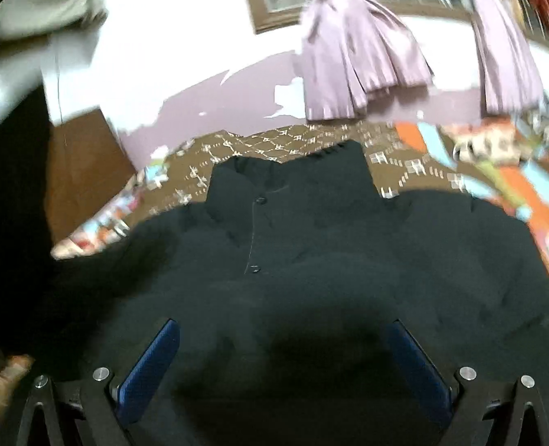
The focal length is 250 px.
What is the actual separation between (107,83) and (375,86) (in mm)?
1265

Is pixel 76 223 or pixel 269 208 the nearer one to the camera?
pixel 269 208

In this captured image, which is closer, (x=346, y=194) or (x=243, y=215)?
(x=346, y=194)

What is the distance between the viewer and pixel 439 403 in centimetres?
5.0

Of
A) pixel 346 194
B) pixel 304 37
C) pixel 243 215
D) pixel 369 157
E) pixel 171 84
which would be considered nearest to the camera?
pixel 346 194

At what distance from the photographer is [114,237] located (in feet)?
1.773

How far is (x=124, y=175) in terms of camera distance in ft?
3.674

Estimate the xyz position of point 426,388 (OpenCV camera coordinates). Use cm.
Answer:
(5.3, 5.7, 6.1)

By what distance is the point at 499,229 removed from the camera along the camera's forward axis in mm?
158

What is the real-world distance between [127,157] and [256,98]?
2.589 feet

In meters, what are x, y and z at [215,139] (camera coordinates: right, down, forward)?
(-0.194, -0.278, 0.778)

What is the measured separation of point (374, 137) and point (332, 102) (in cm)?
38.9

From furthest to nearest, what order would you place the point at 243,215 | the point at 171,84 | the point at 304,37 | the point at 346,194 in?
the point at 171,84 → the point at 304,37 → the point at 243,215 → the point at 346,194

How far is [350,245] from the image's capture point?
0.230m

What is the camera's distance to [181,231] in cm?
31.9

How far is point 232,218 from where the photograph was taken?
1.061ft

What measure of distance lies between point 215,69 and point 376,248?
1008 mm

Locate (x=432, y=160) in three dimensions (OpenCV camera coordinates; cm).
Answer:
(25.1, -10.8, 33.8)

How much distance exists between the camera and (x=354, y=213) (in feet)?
0.888

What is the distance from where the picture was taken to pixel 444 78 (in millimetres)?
684

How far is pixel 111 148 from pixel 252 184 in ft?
3.673

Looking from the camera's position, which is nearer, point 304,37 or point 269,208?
point 269,208

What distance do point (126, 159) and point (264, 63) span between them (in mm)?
845
